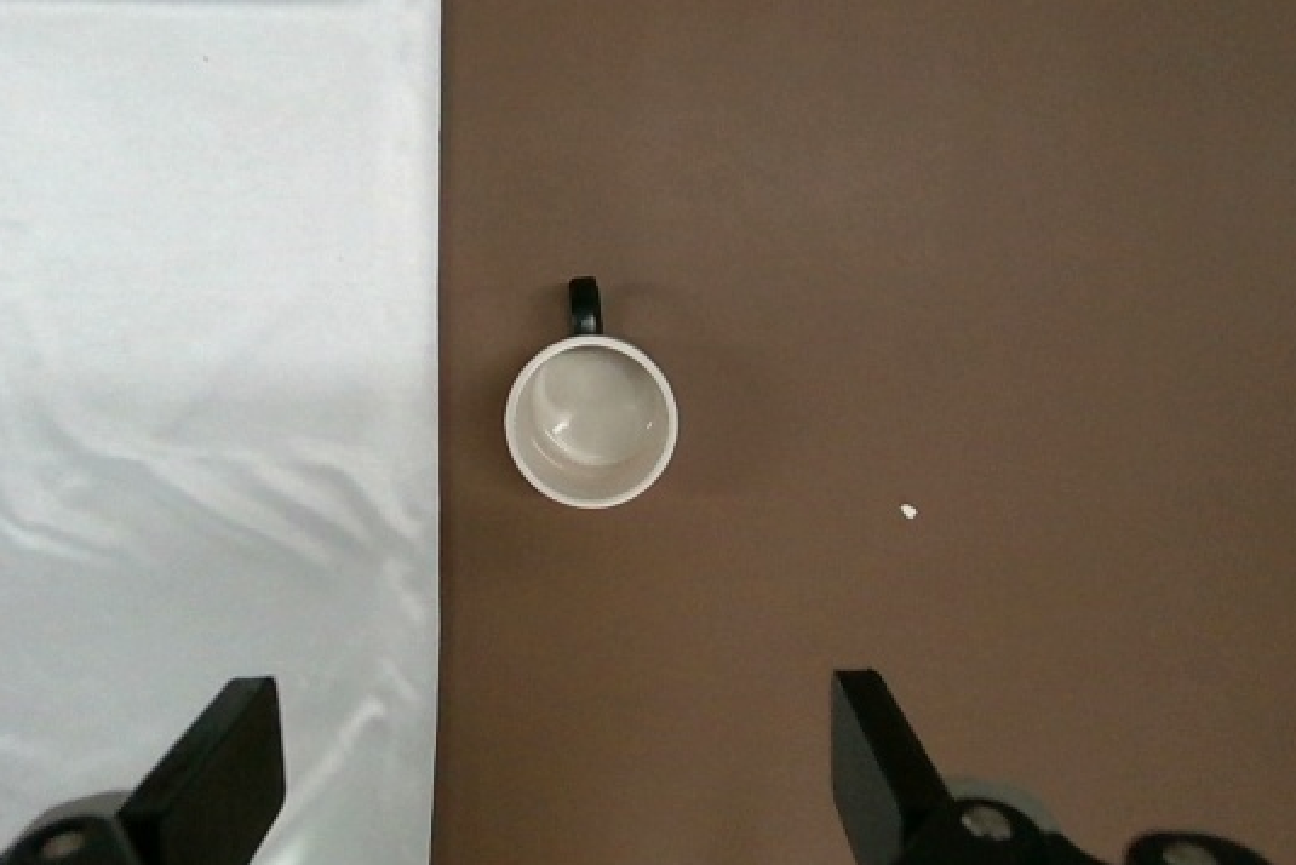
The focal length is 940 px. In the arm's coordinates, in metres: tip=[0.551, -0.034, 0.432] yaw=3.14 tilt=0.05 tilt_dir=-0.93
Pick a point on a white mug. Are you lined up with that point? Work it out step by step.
White mug: pixel (597, 422)
Spot straight below the gripper: (620, 390)
Gap right in the picture ~ -0.015 m
Gap up in the picture ~ -0.021 m
Picture right, in the arm's axes = (cos(yaw), sin(yaw)) = (cos(3.14), sin(3.14)) = (-1.000, 0.002)
Picture up, in the arm's axes = (-sin(yaw), cos(yaw)) = (-0.002, -1.000)
Move = gap right * picture right + gap up * picture up = -0.015 * (-1.000, 0.002) + (-0.021) * (-0.002, -1.000) = (0.015, 0.021) m
Target = tip + move = (0.551, -0.034) + (0.015, 0.021) = (0.566, -0.013) m
Length of the move = sqrt(0.015**2 + 0.021**2) = 0.026 m
Lined up (within 0.02 m)? 0.026 >= 0.02, so no
